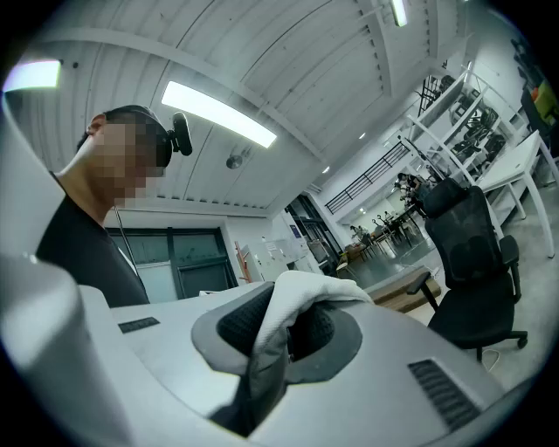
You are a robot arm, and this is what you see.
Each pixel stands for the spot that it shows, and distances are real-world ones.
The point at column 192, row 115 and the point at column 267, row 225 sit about 9.0 feet from each other.
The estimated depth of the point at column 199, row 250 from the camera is 7.2 feet.
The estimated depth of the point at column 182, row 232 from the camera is 6.9 feet.
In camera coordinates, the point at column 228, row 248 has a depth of 7.9 feet.
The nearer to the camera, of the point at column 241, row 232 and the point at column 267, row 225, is the point at column 241, row 232.
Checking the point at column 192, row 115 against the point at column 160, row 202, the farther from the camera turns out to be the point at column 160, row 202.
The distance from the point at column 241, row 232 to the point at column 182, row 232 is 3.8 feet.
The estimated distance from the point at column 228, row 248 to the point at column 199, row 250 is 1.8 feet.
